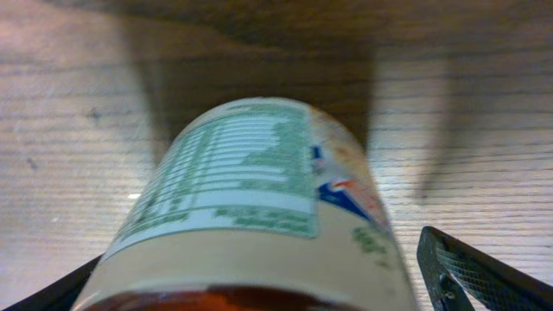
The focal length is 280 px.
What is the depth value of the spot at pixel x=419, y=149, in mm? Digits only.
91
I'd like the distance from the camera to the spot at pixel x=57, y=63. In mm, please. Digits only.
80
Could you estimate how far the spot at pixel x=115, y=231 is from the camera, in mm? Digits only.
123
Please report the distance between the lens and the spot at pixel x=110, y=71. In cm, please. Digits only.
8.1
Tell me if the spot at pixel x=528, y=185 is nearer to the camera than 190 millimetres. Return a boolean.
True
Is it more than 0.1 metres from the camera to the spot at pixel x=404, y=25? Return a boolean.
False
